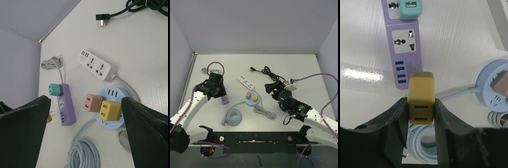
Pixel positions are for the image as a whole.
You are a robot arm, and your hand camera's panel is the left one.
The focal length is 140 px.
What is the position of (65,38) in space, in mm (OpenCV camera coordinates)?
(-88, -213, 635)

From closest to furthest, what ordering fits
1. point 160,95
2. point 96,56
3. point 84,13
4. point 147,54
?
1. point 160,95
2. point 147,54
3. point 96,56
4. point 84,13

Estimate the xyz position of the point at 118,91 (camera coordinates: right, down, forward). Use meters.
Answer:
(0.082, 0.017, 0.323)

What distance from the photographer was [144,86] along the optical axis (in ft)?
1.002

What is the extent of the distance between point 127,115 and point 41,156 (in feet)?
2.052

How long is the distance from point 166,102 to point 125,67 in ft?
0.429

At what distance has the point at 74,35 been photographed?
57.1cm

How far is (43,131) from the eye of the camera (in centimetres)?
13.5

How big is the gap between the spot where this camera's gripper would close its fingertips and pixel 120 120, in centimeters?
18.8

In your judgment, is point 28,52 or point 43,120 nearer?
point 43,120

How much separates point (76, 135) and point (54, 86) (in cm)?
18.6

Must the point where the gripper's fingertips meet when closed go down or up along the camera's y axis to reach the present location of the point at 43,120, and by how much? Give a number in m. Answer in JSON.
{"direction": "down", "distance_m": 0.018}

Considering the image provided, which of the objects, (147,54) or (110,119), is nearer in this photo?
(110,119)

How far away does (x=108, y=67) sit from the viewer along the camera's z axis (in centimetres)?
35.9

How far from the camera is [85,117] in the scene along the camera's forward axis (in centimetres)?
43.8

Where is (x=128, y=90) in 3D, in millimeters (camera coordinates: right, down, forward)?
(110, 17, 334)

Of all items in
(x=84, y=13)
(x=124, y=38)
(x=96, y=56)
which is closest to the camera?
(x=124, y=38)

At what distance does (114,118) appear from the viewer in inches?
11.59

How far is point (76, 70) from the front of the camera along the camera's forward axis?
52.1cm

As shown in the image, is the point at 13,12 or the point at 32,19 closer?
the point at 13,12

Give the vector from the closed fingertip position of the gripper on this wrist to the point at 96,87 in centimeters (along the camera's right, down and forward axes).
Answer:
(3.6, -0.6, 27.4)

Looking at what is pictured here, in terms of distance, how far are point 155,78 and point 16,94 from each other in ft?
2.271

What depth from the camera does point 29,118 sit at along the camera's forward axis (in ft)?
0.327

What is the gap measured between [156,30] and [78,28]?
33.4 cm

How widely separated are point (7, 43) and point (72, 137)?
645 mm

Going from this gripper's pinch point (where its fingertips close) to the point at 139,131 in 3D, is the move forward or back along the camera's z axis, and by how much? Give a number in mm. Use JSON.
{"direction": "back", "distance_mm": 50}

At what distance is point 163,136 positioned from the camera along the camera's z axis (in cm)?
6.9
